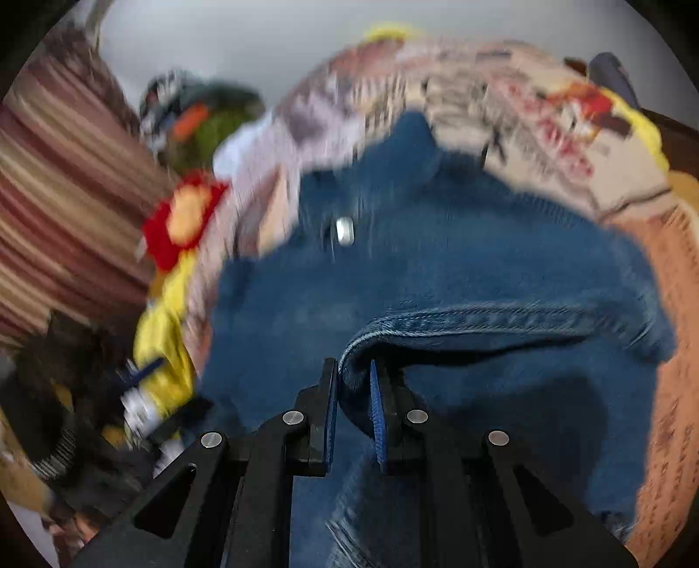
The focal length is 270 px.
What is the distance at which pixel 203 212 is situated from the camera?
55.8 cm

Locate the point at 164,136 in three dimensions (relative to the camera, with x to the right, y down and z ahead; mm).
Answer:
(-1052, -884, 1028)

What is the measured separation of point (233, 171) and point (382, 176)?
591 millimetres

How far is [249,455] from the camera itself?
0.205 feet

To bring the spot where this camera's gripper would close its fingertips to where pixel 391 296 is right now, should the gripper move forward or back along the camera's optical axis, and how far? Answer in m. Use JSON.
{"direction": "forward", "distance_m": 0.085}

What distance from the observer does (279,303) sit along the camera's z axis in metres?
0.300

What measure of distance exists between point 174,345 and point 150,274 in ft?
4.520

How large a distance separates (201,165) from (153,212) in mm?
446

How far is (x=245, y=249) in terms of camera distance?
0.410 metres

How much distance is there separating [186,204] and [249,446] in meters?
0.671

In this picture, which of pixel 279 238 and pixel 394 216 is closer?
pixel 394 216

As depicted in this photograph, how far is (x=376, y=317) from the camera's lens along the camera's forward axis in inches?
8.30

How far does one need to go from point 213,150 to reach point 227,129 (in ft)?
0.622

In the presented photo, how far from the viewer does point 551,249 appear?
0.163 meters

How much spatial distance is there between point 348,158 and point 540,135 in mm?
247

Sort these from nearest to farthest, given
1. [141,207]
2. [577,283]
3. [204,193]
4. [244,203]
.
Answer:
[577,283]
[244,203]
[204,193]
[141,207]

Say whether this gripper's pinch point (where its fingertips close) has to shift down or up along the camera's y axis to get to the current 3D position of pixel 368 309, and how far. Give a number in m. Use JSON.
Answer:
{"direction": "up", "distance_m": 0.024}

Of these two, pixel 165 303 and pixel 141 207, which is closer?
pixel 165 303

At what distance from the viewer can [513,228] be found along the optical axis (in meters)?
0.182

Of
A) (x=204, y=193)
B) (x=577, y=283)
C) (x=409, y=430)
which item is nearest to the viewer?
(x=409, y=430)

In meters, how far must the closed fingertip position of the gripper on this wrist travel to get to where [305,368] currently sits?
0.103

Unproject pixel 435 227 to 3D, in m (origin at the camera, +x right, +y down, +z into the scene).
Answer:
(0.069, -0.056, 0.212)

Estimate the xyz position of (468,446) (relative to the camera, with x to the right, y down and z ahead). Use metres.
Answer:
(0.034, 0.045, 0.065)

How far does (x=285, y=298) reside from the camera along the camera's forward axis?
298mm

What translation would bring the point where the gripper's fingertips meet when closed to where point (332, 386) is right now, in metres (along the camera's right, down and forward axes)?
(-0.009, -0.001, -0.029)

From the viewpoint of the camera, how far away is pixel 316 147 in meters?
0.398

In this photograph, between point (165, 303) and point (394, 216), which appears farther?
point (165, 303)
